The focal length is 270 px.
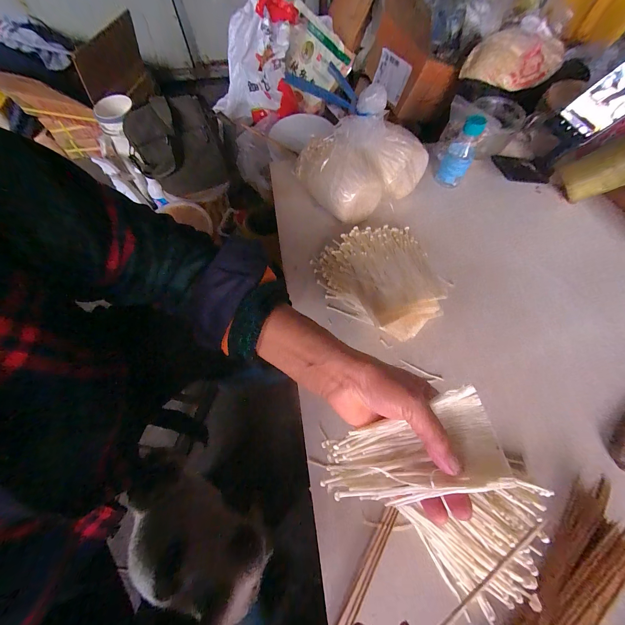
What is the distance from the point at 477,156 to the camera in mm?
474

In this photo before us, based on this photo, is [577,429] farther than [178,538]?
No

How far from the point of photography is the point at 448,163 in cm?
46.5

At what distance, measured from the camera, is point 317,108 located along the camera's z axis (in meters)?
0.75

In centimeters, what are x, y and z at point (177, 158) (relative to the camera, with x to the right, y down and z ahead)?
(-35.2, -40.3, 70.1)

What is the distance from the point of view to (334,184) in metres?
0.40

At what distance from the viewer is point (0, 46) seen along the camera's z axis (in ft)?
3.01

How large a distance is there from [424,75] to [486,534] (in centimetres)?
78.4

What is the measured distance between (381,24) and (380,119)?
0.52m

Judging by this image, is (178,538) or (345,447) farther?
(178,538)

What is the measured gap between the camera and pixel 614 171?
1.295 ft

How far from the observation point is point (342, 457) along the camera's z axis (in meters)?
0.24

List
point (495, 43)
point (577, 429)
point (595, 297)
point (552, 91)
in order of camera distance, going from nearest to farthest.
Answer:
1. point (577, 429)
2. point (595, 297)
3. point (552, 91)
4. point (495, 43)

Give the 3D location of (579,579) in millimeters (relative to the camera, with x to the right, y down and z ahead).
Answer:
(242, 242, 242)

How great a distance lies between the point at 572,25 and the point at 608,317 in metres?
0.56

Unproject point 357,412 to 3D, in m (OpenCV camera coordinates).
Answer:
(0.039, 0.088, 0.234)

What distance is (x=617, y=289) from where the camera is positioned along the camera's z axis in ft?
1.29

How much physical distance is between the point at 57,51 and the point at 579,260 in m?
1.56

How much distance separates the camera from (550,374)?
350mm

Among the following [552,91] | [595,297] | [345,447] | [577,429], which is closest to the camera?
[345,447]

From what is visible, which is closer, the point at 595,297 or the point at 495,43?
the point at 595,297

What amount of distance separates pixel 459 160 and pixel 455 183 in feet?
0.13

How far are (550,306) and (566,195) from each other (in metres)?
0.23
